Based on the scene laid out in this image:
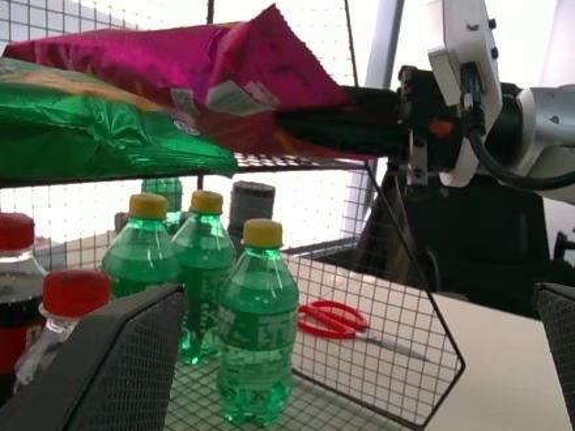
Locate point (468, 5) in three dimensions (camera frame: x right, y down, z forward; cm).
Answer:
(9.0, -10.4, 25.8)

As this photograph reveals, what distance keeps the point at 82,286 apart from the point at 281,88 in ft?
0.463

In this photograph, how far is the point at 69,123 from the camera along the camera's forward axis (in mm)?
174

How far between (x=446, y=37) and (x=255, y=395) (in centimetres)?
27.8

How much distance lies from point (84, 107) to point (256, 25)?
0.108m

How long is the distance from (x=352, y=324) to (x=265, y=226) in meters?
0.271

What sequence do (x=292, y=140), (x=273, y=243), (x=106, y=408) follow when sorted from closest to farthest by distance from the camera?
1. (x=106, y=408)
2. (x=292, y=140)
3. (x=273, y=243)

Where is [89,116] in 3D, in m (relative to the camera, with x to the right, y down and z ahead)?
(-0.068, -0.034, 0.182)

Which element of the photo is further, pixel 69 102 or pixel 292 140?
pixel 292 140

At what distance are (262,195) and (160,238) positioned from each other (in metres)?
0.364

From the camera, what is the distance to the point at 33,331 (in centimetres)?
31.7

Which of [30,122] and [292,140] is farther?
[292,140]

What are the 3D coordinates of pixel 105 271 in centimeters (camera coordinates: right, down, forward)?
(-14.0, 4.3, 40.0)

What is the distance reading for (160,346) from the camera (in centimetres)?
8.8

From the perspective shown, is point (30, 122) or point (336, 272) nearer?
point (30, 122)

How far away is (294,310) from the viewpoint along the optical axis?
0.384 m

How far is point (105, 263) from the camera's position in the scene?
0.403m

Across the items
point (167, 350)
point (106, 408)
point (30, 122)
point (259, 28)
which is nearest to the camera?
point (106, 408)

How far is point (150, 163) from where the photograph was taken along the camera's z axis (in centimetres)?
20.0

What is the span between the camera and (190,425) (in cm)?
38.8

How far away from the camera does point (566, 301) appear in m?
0.087

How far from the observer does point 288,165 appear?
1.093 ft

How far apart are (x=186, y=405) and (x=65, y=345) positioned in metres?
0.367
